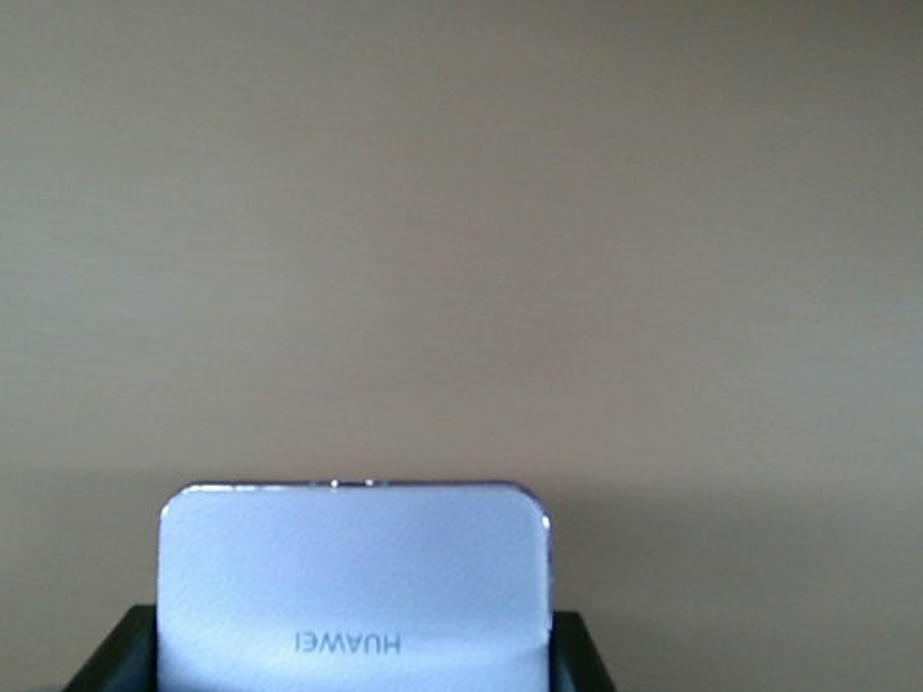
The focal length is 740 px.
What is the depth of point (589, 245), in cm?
24.0
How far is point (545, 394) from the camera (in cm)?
23.7
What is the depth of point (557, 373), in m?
0.237
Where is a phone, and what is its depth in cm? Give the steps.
Location: (354, 631)
Edges: (159, 652), (547, 652)
Size in pixels = 547 − 159 = 388 px
True size ≈ 7.3 cm
Depth = focal length × true size / size in pixels = 740 × 7.3 / 388 = 13.9 cm
